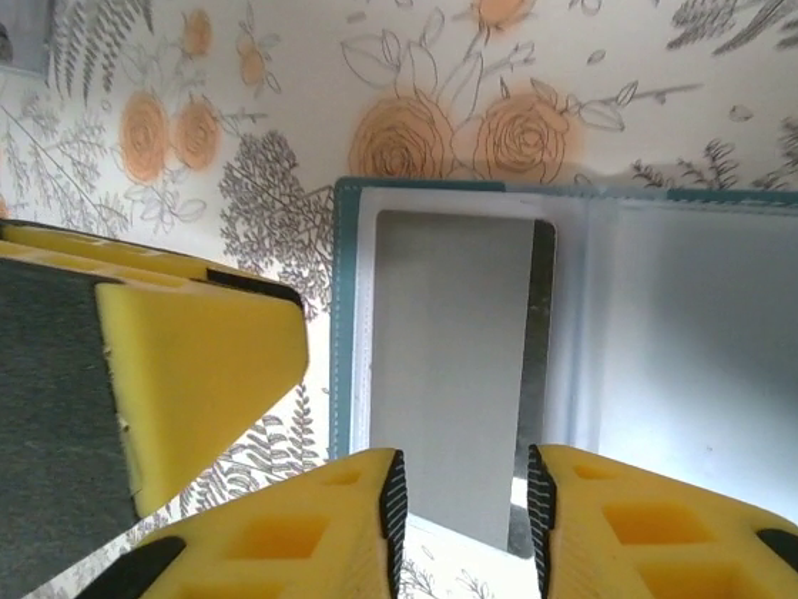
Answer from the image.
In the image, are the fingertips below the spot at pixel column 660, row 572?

No.

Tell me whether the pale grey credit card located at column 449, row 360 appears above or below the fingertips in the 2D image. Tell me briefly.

The pale grey credit card located at column 449, row 360 appears above the fingertips in the 2D image.

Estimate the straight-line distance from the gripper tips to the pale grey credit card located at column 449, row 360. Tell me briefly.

Around 6.3 centimeters, I'd say.

